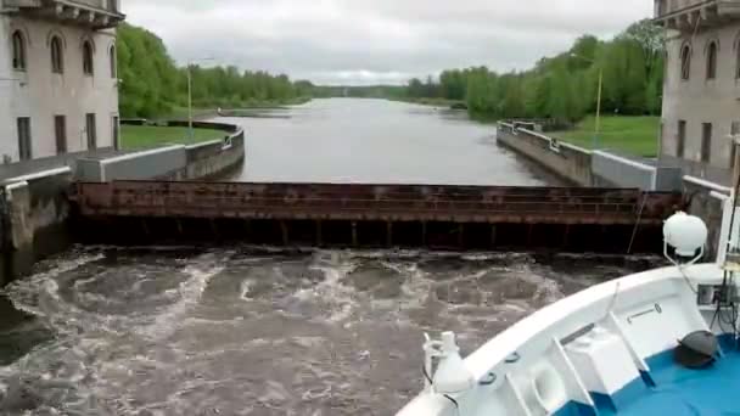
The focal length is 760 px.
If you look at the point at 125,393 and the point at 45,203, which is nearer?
the point at 125,393

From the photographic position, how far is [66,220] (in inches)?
797

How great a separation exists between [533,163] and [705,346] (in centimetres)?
4330

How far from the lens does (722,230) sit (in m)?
5.84

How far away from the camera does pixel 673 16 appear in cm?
2667

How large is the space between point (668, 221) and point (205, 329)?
9.83 m

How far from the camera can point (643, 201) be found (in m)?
18.7

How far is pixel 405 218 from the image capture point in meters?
19.8

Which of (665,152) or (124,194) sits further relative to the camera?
(665,152)

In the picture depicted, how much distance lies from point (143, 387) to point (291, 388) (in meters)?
2.15

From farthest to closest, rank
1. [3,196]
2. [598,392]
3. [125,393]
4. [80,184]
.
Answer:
1. [80,184]
2. [3,196]
3. [125,393]
4. [598,392]

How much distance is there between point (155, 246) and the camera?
68.0ft

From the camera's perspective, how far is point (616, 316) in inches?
217

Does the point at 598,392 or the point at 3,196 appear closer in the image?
the point at 598,392

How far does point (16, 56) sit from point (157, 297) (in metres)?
11.9

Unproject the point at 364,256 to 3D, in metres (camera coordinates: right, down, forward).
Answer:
(-0.14, 1.24, 19.77)

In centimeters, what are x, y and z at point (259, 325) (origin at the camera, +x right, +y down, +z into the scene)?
(-202, 216, 1403)

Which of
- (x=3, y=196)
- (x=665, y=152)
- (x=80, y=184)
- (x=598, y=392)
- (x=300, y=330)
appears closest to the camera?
(x=598, y=392)

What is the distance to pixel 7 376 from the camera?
1143cm

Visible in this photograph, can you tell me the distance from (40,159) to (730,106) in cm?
2198

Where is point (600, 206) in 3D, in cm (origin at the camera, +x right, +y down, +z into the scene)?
(598, -5, 1978)

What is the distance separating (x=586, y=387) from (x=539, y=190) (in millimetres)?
16185

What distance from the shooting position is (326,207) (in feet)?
65.8
